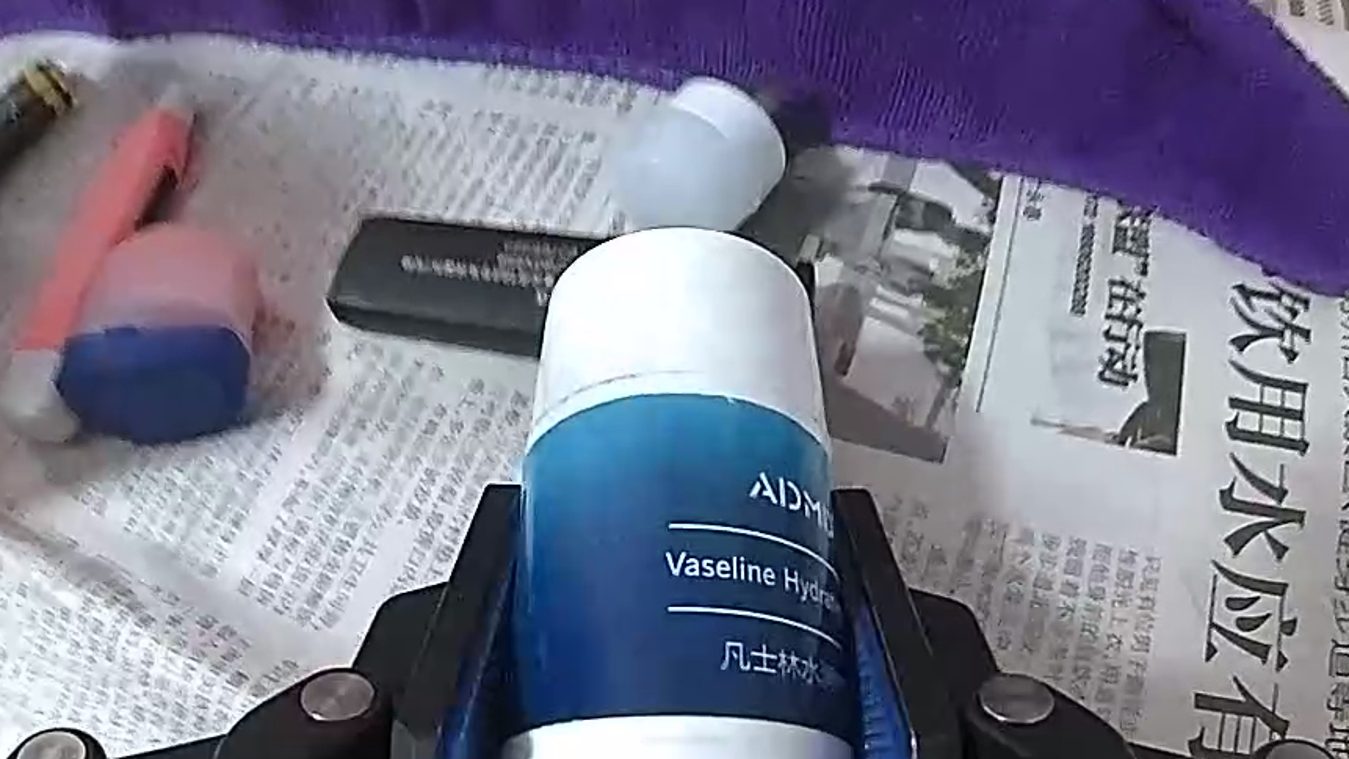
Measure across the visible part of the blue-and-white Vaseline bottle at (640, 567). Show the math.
Real span ≈ 3.2 cm
Endpoints: (517, 567), (832, 567)
Span in pixels = 832 - 517 = 315 px
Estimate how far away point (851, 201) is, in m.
0.169
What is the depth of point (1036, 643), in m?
0.119
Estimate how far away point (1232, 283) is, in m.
0.149
